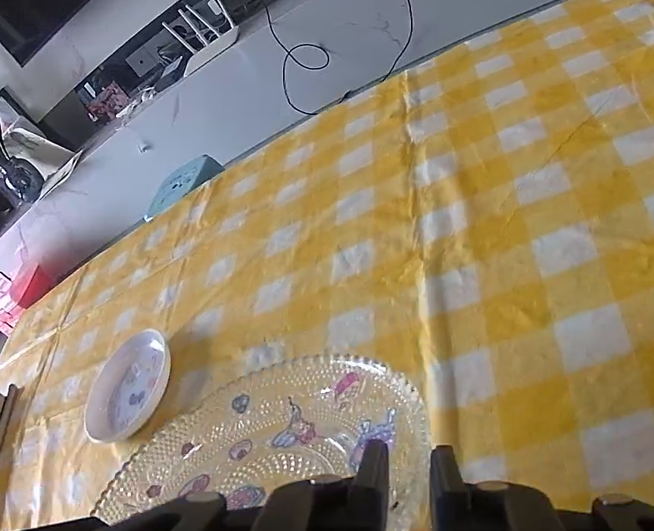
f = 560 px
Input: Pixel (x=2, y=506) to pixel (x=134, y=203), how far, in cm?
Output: 148.1
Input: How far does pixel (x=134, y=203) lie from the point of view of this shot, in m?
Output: 1.818
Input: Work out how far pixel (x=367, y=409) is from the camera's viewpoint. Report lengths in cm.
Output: 16.4
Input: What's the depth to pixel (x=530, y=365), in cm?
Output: 23.2
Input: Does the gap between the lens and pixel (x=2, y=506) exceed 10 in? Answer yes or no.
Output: Yes.
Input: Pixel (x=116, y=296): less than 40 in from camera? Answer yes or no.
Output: Yes.
